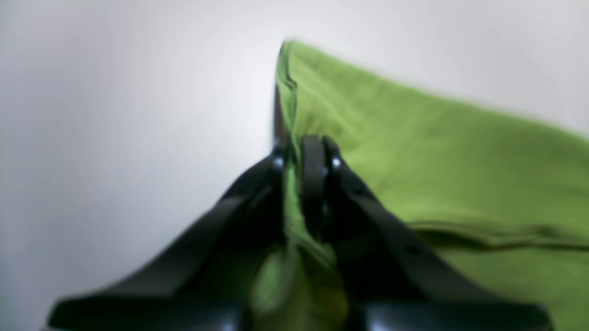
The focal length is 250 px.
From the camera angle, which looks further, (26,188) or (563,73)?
(563,73)

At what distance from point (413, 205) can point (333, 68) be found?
4.13 inches

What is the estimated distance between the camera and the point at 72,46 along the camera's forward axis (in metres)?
0.170

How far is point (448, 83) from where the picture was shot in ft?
0.619

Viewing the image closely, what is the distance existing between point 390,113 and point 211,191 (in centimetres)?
12.7

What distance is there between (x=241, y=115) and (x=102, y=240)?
0.110 metres

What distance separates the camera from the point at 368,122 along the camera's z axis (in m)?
0.166

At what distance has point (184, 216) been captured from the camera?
0.149 meters

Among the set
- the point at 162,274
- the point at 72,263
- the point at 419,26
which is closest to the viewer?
the point at 162,274

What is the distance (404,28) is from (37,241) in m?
0.284

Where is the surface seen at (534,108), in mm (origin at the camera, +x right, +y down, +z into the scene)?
(182, -46, 190)

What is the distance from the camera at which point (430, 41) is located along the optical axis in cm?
19.7

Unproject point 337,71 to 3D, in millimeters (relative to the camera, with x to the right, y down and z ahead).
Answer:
(26, -66, 171)

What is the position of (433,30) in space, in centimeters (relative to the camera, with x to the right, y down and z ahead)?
(10.7, -11.1, 19.9)

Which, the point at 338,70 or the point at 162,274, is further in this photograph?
the point at 338,70

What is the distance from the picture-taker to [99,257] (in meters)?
0.140

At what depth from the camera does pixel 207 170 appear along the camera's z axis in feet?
0.517

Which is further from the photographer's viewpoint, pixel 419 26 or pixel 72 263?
pixel 419 26

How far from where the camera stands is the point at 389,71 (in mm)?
187

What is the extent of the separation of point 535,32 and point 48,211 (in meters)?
0.381

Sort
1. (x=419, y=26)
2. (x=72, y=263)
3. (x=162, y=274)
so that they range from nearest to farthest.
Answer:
1. (x=162, y=274)
2. (x=72, y=263)
3. (x=419, y=26)

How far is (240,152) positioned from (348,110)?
0.076 m

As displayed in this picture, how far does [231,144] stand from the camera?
0.535 ft
